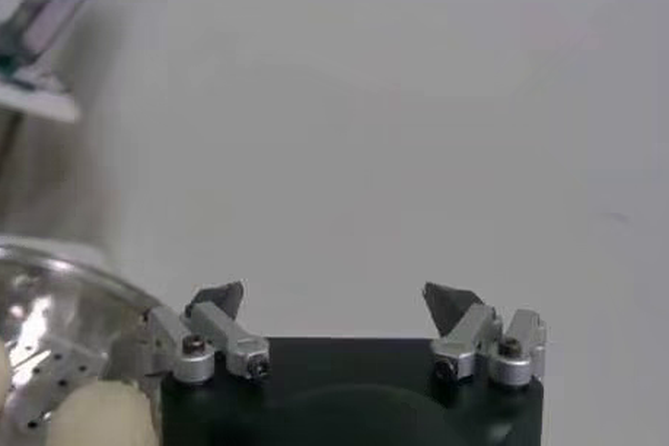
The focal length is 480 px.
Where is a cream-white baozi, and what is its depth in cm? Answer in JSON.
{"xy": [105, 413], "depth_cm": 31.9}
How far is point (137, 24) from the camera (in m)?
1.054
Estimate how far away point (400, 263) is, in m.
0.471
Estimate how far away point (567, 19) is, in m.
0.419
